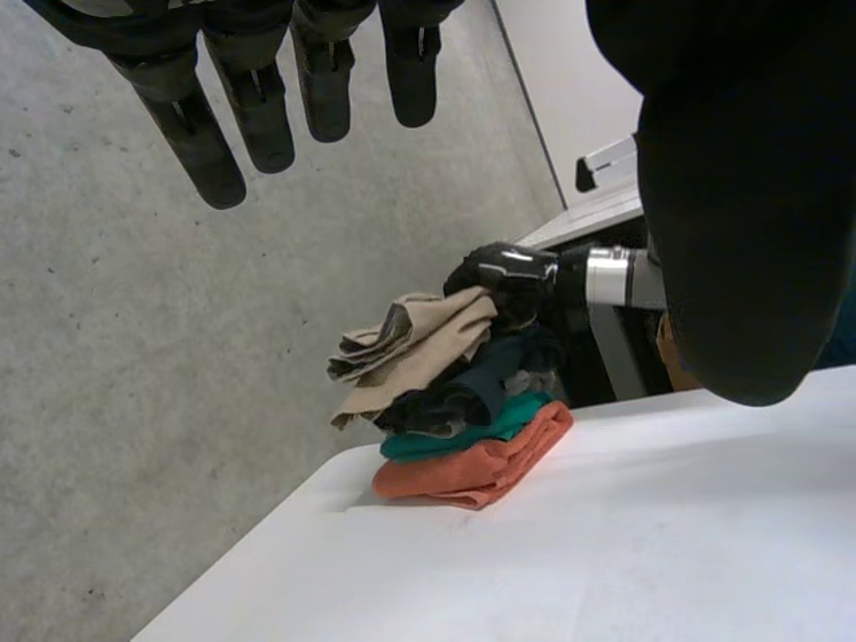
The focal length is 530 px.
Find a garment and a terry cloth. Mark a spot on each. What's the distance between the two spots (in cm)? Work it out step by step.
Garment: at (471, 478), depth ~ 58.1 cm
Terry cloth: at (471, 395), depth ~ 54.7 cm
Gap in the image plane ~ 9.6 cm
Depth gap = 58.1 - 54.7 = 3.4 cm
Straight-line distance = sqrt(gap in the image plane**2 + depth gap**2) = sqrt(9.6**2 + 3.4**2) = 10.2 cm
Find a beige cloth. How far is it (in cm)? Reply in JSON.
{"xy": [415, 367], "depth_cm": 55.9}
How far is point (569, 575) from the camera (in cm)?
43.3
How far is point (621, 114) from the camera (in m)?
2.275
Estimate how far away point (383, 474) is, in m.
0.675
